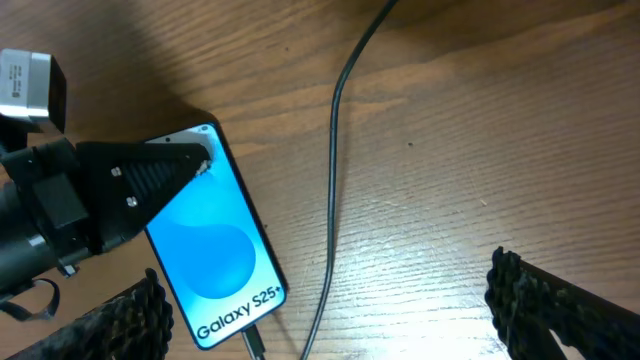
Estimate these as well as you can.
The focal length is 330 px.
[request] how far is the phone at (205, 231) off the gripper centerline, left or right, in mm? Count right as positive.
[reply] -89
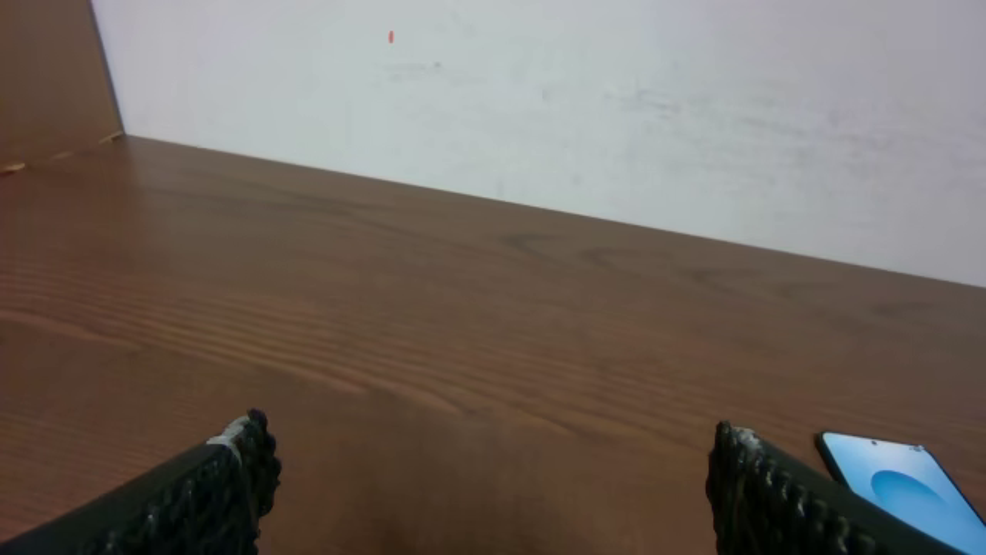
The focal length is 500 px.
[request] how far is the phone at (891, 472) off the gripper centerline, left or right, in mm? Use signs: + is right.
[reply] 251
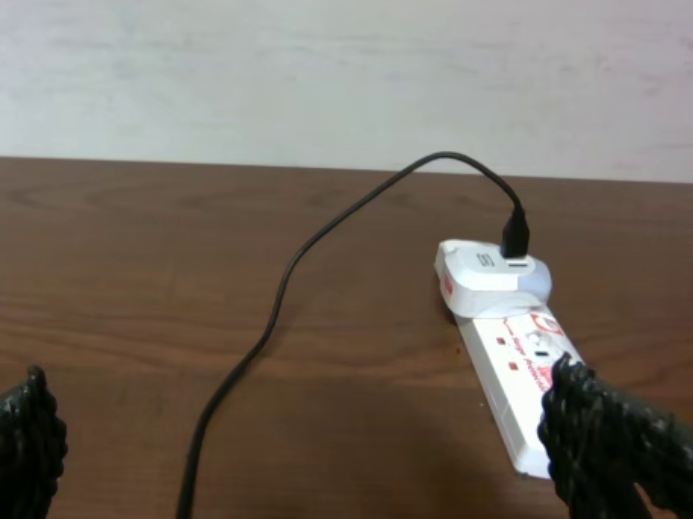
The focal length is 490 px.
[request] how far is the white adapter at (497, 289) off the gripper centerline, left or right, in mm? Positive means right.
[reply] 135
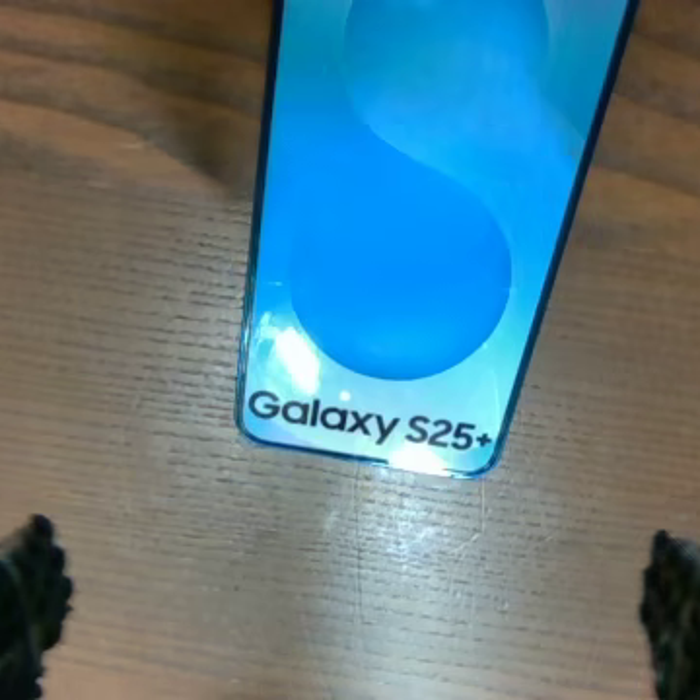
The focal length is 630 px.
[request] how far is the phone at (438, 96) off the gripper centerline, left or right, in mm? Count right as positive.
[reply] 18
